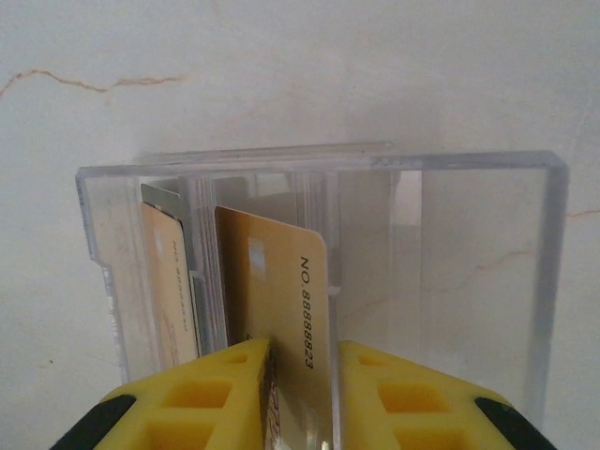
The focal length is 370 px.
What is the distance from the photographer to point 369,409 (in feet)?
0.199

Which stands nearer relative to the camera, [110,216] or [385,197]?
[385,197]

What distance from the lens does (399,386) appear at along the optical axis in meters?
0.070

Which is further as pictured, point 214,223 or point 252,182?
point 252,182

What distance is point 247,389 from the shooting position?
67 mm

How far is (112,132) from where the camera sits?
137 mm

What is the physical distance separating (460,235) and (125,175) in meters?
0.118

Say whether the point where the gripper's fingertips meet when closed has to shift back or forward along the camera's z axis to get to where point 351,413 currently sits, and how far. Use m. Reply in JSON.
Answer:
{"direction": "back", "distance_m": 0.024}

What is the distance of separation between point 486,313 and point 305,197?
7.0 centimetres

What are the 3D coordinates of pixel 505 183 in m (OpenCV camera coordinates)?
(0.062, -0.013, 0.110)

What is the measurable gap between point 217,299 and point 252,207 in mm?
35

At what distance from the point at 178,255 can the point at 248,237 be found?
2.4cm

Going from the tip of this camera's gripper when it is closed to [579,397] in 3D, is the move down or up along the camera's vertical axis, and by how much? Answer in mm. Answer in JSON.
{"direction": "down", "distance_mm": 22}

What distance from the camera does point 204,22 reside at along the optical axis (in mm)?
120

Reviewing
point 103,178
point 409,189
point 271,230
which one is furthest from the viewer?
point 103,178

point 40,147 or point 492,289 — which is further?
point 40,147

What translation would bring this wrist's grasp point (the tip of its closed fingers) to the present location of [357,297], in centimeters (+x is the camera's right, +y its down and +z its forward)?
(1.9, -0.8, 3.4)

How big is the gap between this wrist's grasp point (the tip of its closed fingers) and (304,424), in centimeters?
1.5

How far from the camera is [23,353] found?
0.173 m

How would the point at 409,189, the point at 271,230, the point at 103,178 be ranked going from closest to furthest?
the point at 271,230
the point at 409,189
the point at 103,178

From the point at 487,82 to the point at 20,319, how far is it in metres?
0.211

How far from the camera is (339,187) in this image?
12.1cm

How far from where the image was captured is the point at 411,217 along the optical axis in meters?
0.118

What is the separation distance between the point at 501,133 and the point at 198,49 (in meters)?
0.099

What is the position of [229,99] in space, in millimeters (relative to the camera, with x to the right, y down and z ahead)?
(-23, -42, 124)

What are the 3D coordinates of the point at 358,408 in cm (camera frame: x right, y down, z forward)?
(1.0, 3.1, 6.2)

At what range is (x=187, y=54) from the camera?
12.4cm
